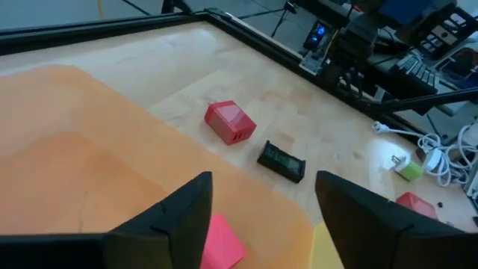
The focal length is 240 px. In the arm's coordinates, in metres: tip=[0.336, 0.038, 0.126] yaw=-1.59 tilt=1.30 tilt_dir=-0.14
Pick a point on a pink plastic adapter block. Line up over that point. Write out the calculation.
Pink plastic adapter block: pixel (231, 123)
Going straight down, the gripper lands: below the picture
Offset right in the picture ≈ 0.017 m
Offset up in the picture ≈ 0.183 m
Picture right, in the arm's axes = (cos(yaw), sin(yaw)) = (cos(-1.59), sin(-1.59)) = (-0.019, -1.000)
Picture up, in the arm's axes = (-sin(yaw), cos(yaw)) = (1.000, -0.019)
Move = offset right × picture right + offset up × picture up = 0.017 × (-0.019, -1.000) + 0.183 × (1.000, -0.019) = (0.183, -0.020) m
Target = tip + move = (0.336, 0.038) + (0.183, -0.020) = (0.519, 0.018) m
Distance to move = √(0.183² + (-0.020)²) = 0.184 m
Lined up before the move (within 0.02 m)? 0.184 ≥ 0.02, so no
